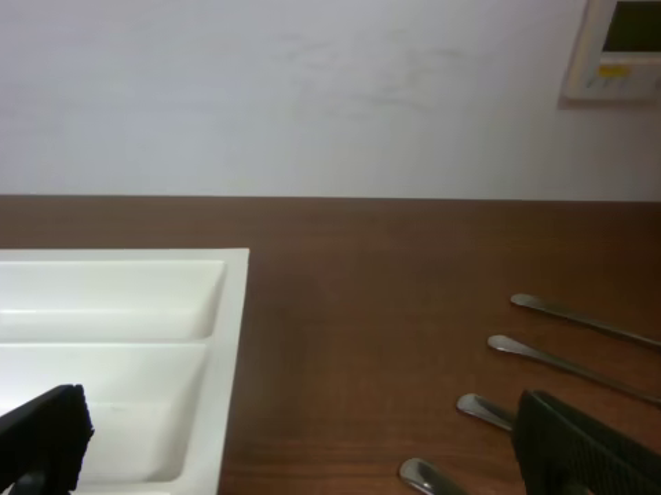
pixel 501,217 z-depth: 58.8 centimeters
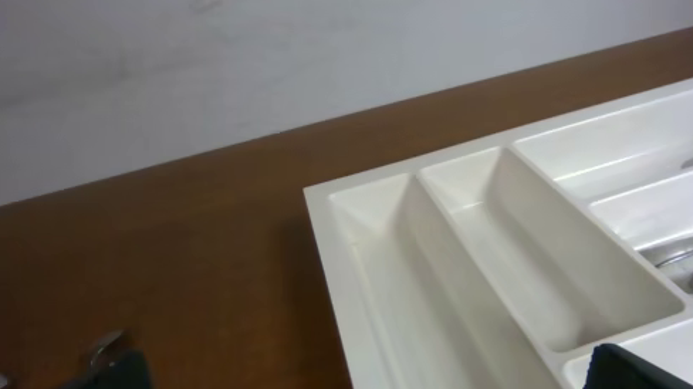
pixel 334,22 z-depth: 56.8 centimeters
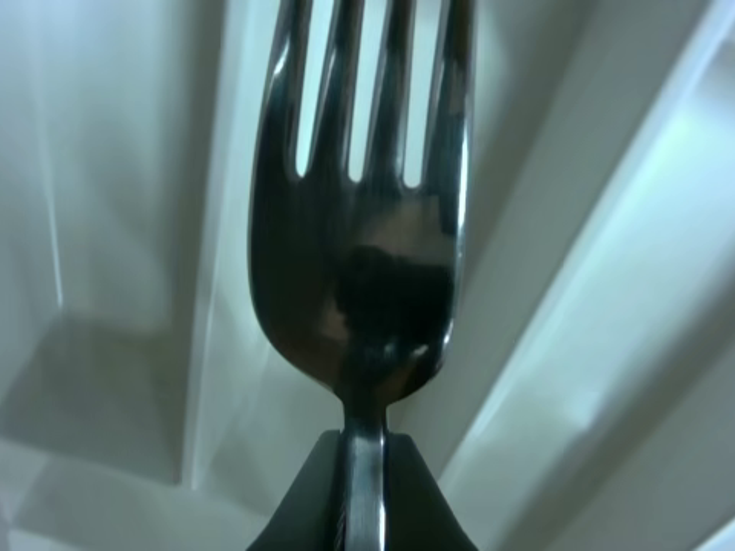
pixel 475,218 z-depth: 18.4 centimeters
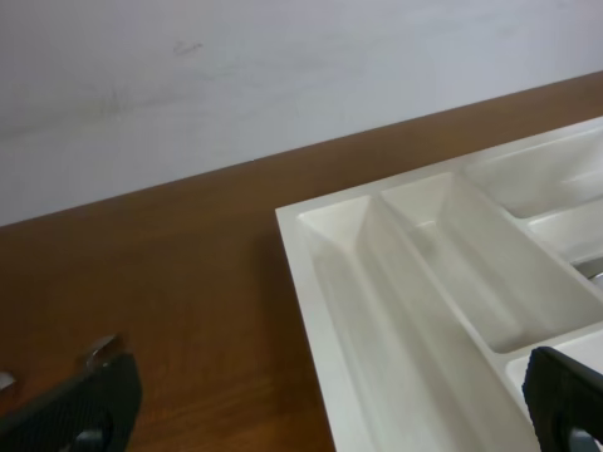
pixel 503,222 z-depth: 30.6 centimeters
